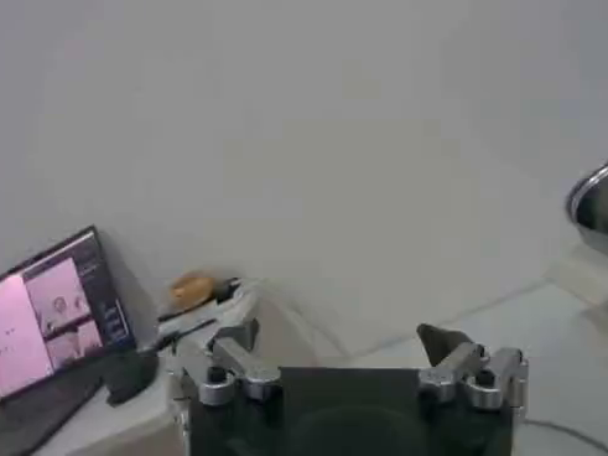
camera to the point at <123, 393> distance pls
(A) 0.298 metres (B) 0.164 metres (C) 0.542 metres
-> C
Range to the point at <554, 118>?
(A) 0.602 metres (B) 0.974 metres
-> A
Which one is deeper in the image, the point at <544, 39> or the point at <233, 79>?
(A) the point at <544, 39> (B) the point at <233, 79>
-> B
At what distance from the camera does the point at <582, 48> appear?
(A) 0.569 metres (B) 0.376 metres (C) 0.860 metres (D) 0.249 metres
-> A
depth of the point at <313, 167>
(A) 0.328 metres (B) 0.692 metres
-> B
